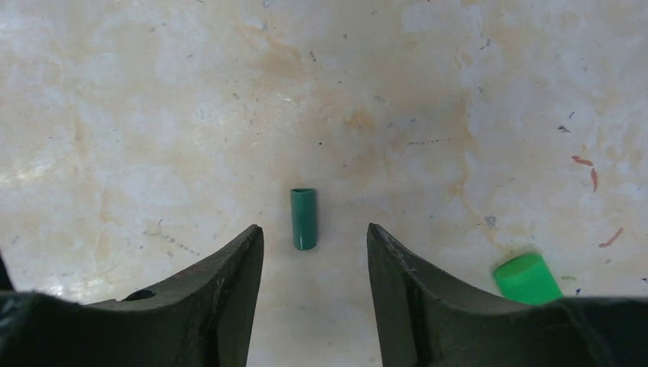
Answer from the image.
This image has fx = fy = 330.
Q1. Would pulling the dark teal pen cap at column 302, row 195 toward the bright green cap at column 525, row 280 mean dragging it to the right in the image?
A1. yes

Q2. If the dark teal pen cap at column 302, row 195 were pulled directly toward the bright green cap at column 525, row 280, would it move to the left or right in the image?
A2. right

